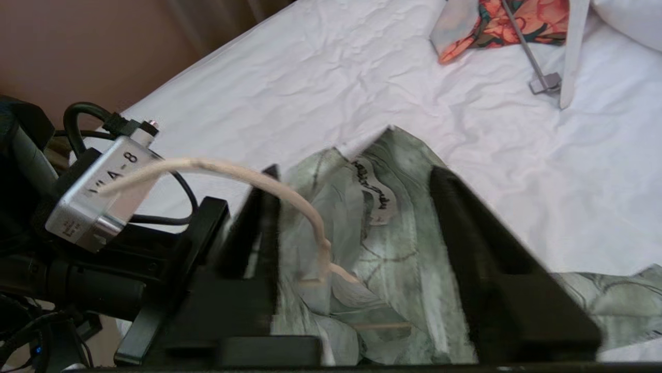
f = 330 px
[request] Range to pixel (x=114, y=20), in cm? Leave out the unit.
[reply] 131.0
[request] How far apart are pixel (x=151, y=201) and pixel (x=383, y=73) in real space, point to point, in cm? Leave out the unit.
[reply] 54.1
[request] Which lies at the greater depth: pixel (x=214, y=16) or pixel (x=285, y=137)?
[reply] pixel (x=214, y=16)
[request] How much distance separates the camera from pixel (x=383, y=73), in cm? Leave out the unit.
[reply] 70.5
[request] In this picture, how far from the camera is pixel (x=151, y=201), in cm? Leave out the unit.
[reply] 64.8
